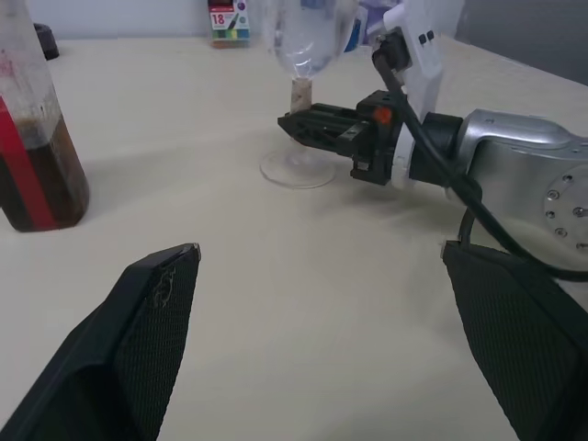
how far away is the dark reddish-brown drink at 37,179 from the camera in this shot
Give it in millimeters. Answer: 219 mm.
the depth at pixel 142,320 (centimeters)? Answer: 6.6 cm.
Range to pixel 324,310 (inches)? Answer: 7.7 in.
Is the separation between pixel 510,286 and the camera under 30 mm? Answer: No.
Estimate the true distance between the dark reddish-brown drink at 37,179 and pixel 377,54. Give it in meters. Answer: 0.216 m.
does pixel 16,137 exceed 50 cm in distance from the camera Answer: No.
